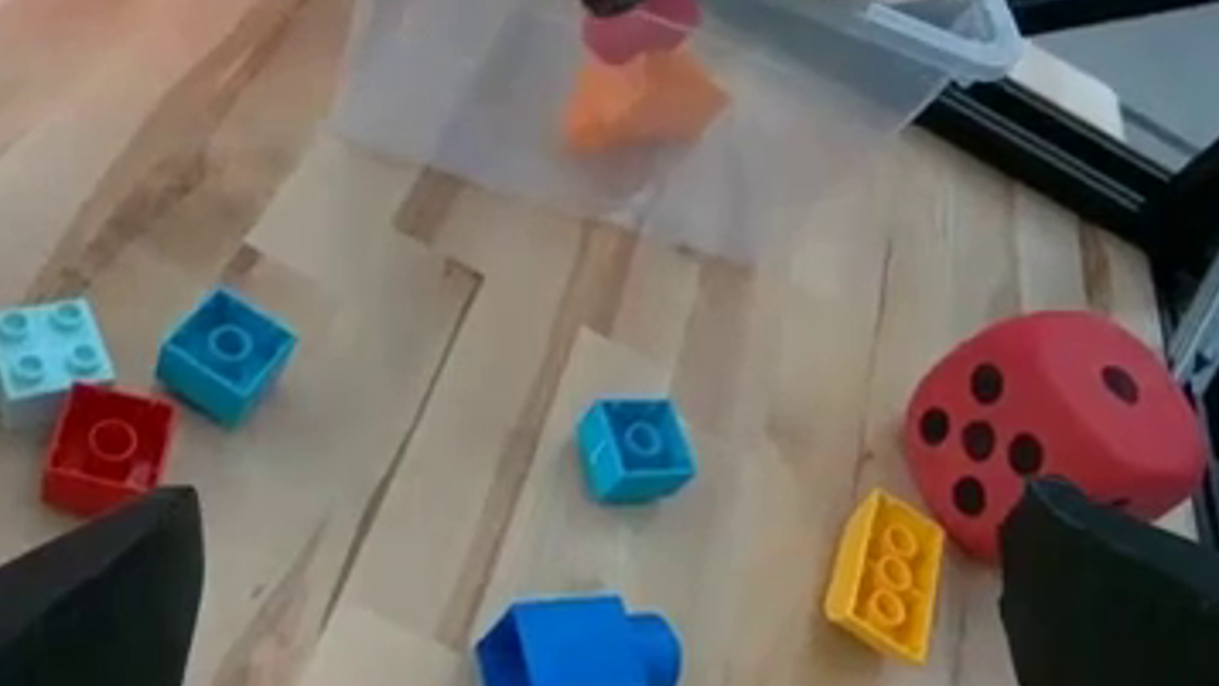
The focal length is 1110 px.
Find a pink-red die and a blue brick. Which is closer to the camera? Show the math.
Pink-red die: at (1053, 421), depth ≈ 41.4 cm
Blue brick: at (575, 660), depth ≈ 32.6 cm
Depths: 32.6 < 41.4
Closer to the camera: blue brick
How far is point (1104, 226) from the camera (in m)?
0.67
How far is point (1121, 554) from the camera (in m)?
0.09
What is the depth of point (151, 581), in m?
0.09
